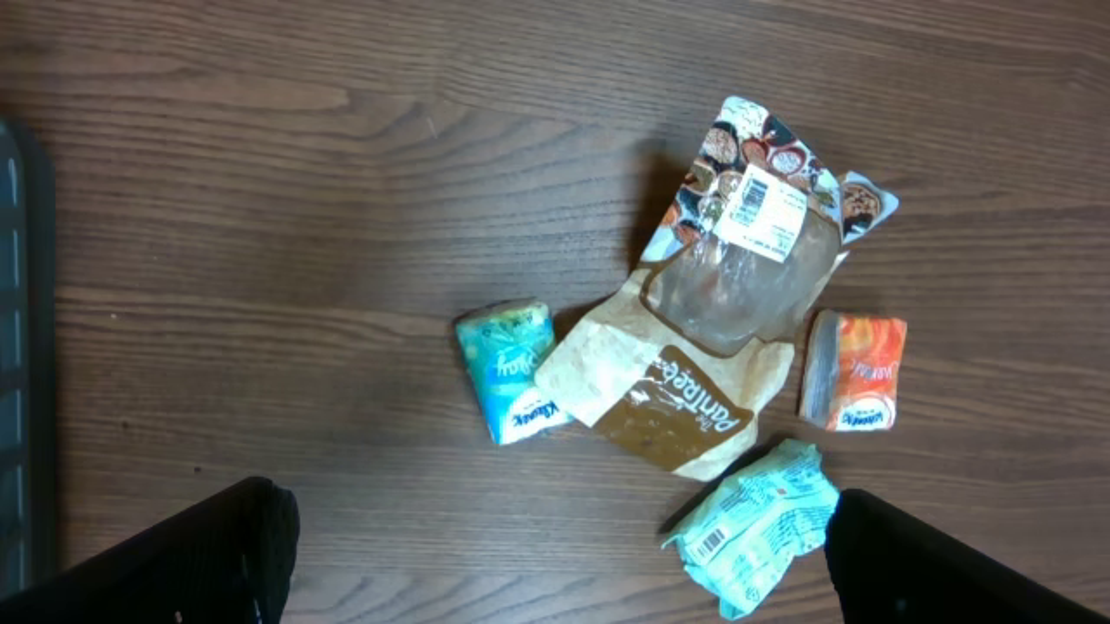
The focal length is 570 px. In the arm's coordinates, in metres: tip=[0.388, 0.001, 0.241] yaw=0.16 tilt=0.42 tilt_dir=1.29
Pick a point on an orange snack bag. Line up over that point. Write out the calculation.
Orange snack bag: at (854, 357)
Where the gripper would land: (480, 345)
Error right in the image ≈ 0.232 m
Error up in the image ≈ -0.011 m
Image right, in the arm's axes = (cos(yaw), sin(yaw)) = (cos(0.16), sin(0.16)) = (0.987, 0.159)
Image up, in the arm's axes = (-sin(yaw), cos(yaw)) = (-0.159, 0.987)
Move = error right · image right + error up · image up = 0.232 · (0.987, 0.159) + (-0.011) · (-0.159, 0.987) = (0.231, 0.026) m
New position = tip + move = (0.388, 0.001) + (0.231, 0.026) = (0.619, 0.027) m
Distance to move = √(0.231² + 0.026²) = 0.232 m
Lined up to begin with (within 0.02 m)? 0.232 ≥ 0.02, so no
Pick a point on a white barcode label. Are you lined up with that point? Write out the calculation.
White barcode label: at (757, 226)
Where the gripper would land: (480, 345)
Error right in the image ≈ 0.143 m
Error up in the image ≈ 0.066 m
Image right, in the arm's axes = (cos(yaw), sin(yaw)) = (cos(0.16), sin(0.16)) = (0.987, 0.159)
Image up, in the arm's axes = (-sin(yaw), cos(yaw)) = (-0.159, 0.987)
Move = error right · image right + error up · image up = 0.143 · (0.987, 0.159) + 0.066 · (-0.159, 0.987) = (0.131, 0.088) m
New position = tip + move = (0.388, 0.001) + (0.131, 0.088) = (0.519, 0.089) m
Distance to move = √(0.131² + 0.088²) = 0.158 m
Lined up (within 0.02 m)? 0.158 ≥ 0.02, so no
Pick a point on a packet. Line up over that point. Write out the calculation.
Packet: at (753, 527)
Where the gripper would land: (480, 345)
Error right in the image ≈ 0.174 m
Error up in the image ≈ -0.122 m
Image right, in the arm's axes = (cos(yaw), sin(yaw)) = (cos(0.16), sin(0.16)) = (0.987, 0.159)
Image up, in the arm's axes = (-sin(yaw), cos(yaw)) = (-0.159, 0.987)
Move = error right · image right + error up · image up = 0.174 · (0.987, 0.159) + (-0.122) · (-0.159, 0.987) = (0.191, -0.093) m
New position = tip + move = (0.388, 0.001) + (0.191, -0.093) = (0.579, -0.092) m
Distance to move = √(0.191² + (-0.093)²) = 0.212 m
Lined up to begin with (within 0.02 m)? 0.212 ≥ 0.02, so no
